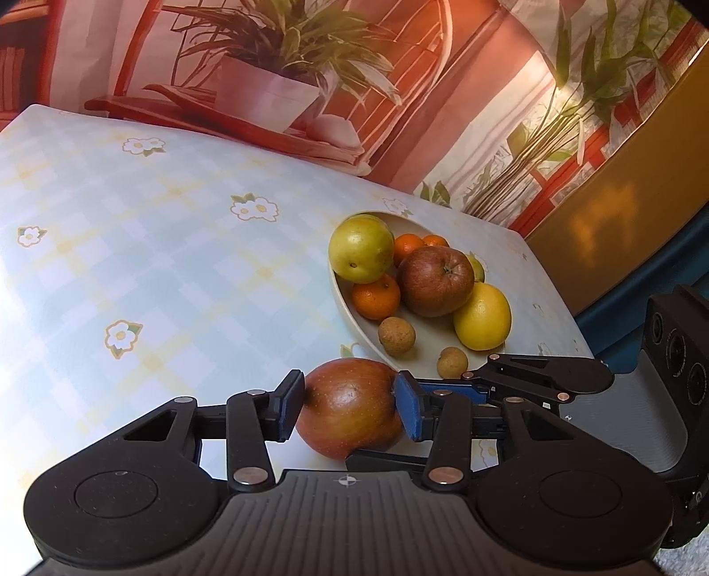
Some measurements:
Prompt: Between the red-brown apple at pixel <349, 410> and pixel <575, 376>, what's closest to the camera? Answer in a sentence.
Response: That would be the red-brown apple at pixel <349, 410>.

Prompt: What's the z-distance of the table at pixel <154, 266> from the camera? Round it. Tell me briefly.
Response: 8 inches or so.

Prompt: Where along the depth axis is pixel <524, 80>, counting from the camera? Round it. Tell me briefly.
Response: Approximately 16 inches.

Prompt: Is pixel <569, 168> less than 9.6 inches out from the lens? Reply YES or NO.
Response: NO

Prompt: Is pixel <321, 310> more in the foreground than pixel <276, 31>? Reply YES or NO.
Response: YES

